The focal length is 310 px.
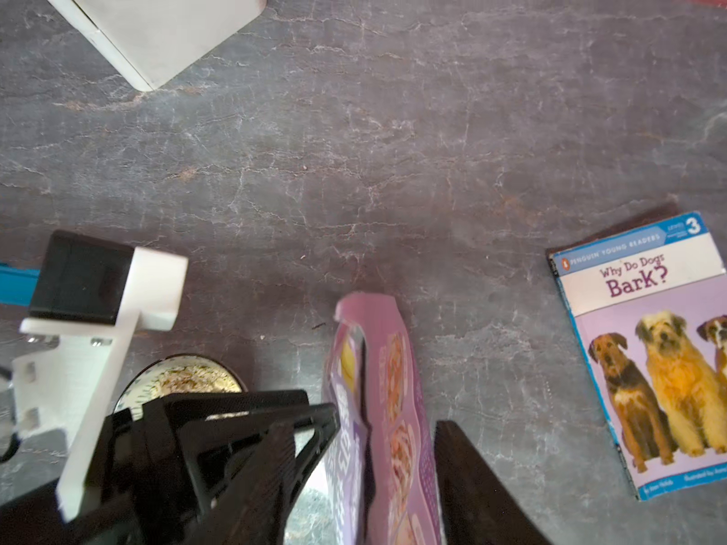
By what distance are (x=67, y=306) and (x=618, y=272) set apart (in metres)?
0.425

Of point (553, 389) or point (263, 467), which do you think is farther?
point (553, 389)

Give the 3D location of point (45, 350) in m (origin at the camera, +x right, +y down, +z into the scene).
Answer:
(-0.120, 0.027, 0.115)

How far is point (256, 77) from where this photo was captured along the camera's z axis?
360 mm

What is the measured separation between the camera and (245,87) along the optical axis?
1.175 ft

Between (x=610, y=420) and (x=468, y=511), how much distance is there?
322mm

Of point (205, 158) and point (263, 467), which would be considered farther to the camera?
point (205, 158)

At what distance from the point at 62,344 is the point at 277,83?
0.340m

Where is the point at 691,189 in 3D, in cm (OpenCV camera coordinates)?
(36.7, -8.7, 34.4)

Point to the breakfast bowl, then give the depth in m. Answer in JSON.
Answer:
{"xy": [139, 380], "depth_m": 0.252}

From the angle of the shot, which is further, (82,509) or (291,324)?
(291,324)

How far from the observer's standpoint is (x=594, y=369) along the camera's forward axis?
307mm

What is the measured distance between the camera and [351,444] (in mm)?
158

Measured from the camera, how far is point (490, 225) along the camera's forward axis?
336 millimetres

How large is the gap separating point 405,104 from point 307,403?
31.9 centimetres

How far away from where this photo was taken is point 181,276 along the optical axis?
5.20 inches

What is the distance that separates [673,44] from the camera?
1.219 feet

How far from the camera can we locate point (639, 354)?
30.9 cm
